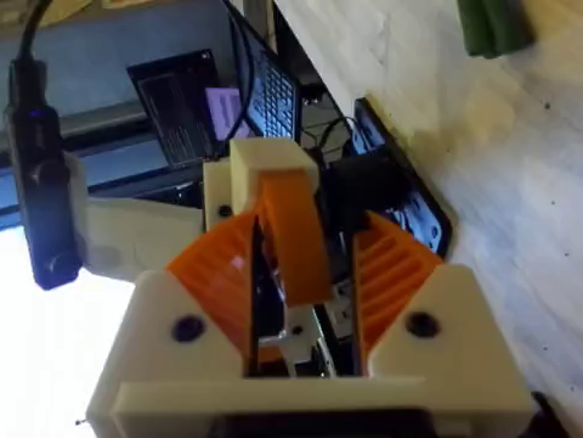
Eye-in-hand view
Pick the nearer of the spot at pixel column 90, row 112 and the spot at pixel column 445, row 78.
the spot at pixel column 445, row 78

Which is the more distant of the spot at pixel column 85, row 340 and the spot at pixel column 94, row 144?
the spot at pixel column 94, row 144

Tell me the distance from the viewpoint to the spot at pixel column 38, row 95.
approximately 0.9 ft

